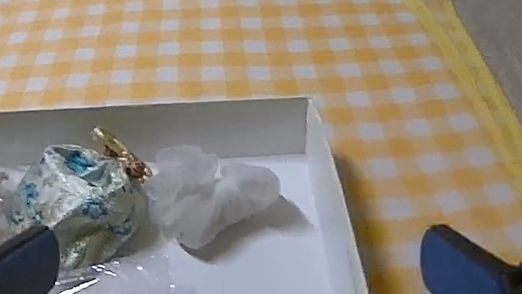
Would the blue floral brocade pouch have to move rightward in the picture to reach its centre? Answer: yes
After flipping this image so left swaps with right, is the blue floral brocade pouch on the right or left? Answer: right
